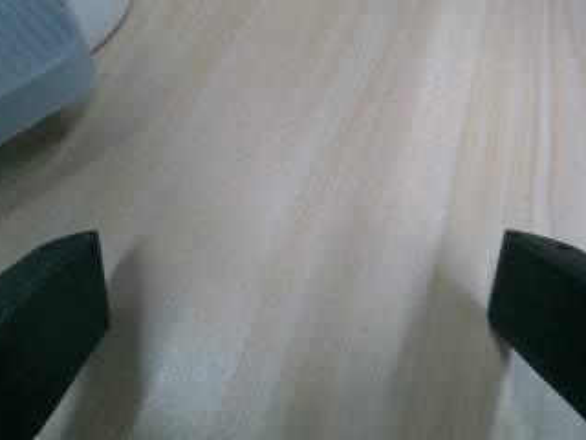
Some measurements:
**distance from camera to the spot at pixel <262, 37>? Give it in cm. Answer in JSON.**
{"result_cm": 14.4}

**Distance, the spot at pixel <434, 145> to the spot at pixel <238, 332>? Give it in cm. Answer in JSON.**
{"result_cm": 8.2}

**How far does the camera sit from the spot at pixel <379, 219>? Give it in cm. Answer in JSON.**
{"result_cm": 11.2}

**Give me the direct distance from the spot at pixel <379, 219> to the spot at pixel <262, 37>. Give it in cm. Answer in JSON.**
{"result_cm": 8.1}

**how far away is the spot at pixel <96, 101> from the camera in this shot
Give it in cm. Answer in JSON.**
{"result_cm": 12.3}

**So is the spot at pixel <317, 43> further from the camera than 20 cm, would you say? Answer in JSON.**
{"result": false}

**what is distance of the spot at pixel <238, 332> to the camera
Give it in cm. Answer in JSON.**
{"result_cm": 9.4}

